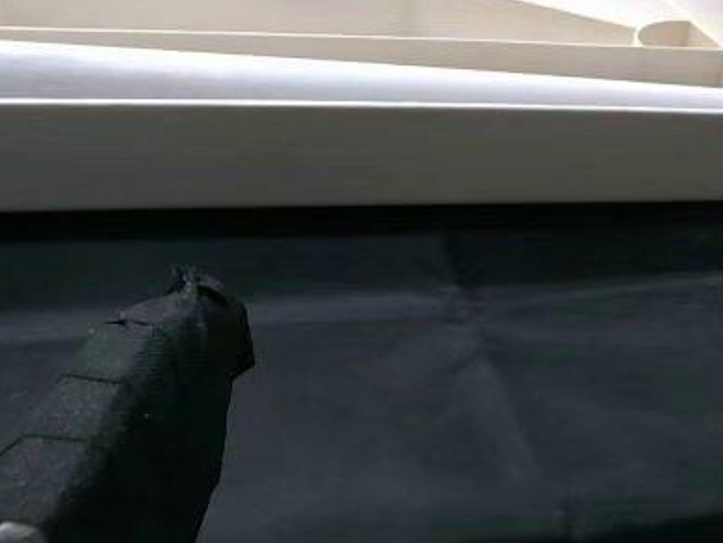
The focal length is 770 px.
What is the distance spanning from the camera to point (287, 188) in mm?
218

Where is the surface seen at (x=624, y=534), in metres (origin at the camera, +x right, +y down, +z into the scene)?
(0.051, 0.051, 0.148)

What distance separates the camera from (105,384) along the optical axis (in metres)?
0.074

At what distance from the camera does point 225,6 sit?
288 millimetres

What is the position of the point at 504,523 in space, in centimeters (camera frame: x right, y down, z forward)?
(2.7, 4.8, 14.8)

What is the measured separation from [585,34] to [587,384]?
172 mm

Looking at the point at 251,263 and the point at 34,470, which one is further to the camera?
the point at 251,263

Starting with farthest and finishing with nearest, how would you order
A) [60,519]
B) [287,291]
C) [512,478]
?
[287,291] > [512,478] > [60,519]

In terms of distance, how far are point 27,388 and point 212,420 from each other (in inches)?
3.79

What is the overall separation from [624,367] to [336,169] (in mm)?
93

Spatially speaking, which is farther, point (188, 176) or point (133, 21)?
point (133, 21)

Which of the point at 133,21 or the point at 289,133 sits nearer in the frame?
the point at 289,133

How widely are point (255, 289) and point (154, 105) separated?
52 mm

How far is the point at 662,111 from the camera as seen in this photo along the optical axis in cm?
20.9

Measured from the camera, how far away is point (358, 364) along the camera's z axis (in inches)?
7.00

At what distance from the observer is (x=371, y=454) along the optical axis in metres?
0.158

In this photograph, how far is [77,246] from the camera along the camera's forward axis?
210 millimetres

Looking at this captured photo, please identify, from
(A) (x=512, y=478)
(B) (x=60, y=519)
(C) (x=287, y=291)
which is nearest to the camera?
(B) (x=60, y=519)

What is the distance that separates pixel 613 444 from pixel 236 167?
11.9cm

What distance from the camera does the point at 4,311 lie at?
191mm

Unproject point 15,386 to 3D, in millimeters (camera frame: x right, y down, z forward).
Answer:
(-73, 24, 173)

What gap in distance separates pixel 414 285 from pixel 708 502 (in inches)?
3.43

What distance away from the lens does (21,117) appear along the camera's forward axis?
0.193 m
